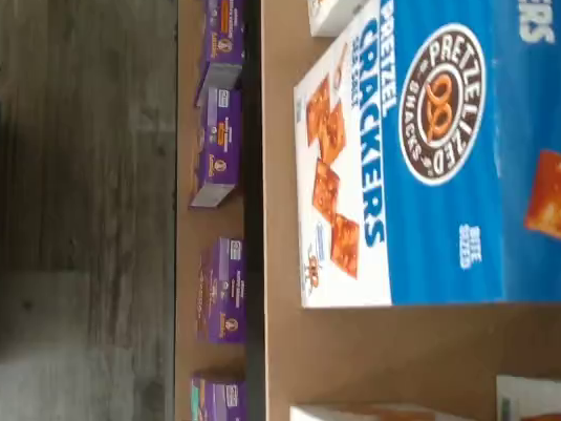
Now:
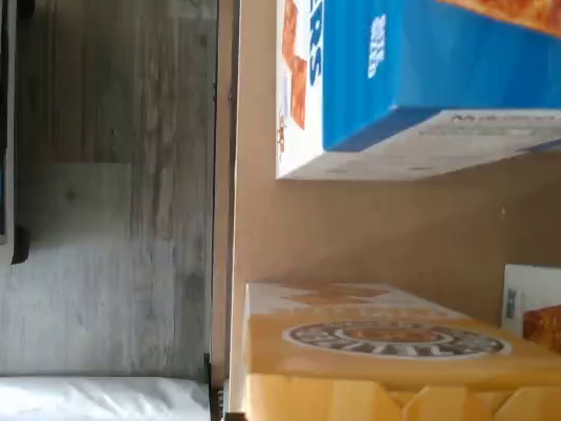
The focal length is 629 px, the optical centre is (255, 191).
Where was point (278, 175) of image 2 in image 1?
[305, 305]
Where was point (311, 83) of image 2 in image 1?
[369, 245]
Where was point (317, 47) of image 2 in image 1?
[376, 219]
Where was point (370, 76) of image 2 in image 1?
[464, 267]
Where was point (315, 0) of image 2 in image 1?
[369, 180]
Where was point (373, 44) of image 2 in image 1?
[464, 244]
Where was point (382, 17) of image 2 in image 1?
[474, 227]
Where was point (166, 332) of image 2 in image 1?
out of view
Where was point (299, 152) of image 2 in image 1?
[345, 294]
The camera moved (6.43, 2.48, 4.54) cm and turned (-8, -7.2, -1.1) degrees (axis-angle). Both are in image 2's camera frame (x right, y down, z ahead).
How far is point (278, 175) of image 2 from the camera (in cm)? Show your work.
In image 1: (305, 305)
Lens distortion: small
With the camera's turn undone = (305, 305) rotated by (8, 7.2, 1.1) degrees = (383, 219)
Disparity in x = 383 − 278 = 105 px
Pixels from centre = 383 − 255 = 128 px
Depth = (focal length × move right − pixels from centre × move ahead) / disparity = (629 × 6.43 − 128 × 4.54) / 105 = (4044.47 − 581.12) / 105 = 3463.35 / 105 = 33.0 cm
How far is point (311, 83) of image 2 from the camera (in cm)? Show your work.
In image 1: (369, 245)
Lens distortion: small
With the camera's turn undone = (369, 245) rotated by (8, 7.2, 1.1) degrees = (452, 160)
Disparity in x = 452 − 311 = 141 px
Pixels from centre = 452 − 255 = 197 px
Depth = (focal length × move right − pixels from centre × move ahead) / disparity = (629 × 6.43 − 197 × 4.54) / 141 = (4044.47 − 894.38) / 141 = 3150.09 / 141 = 22.3 cm
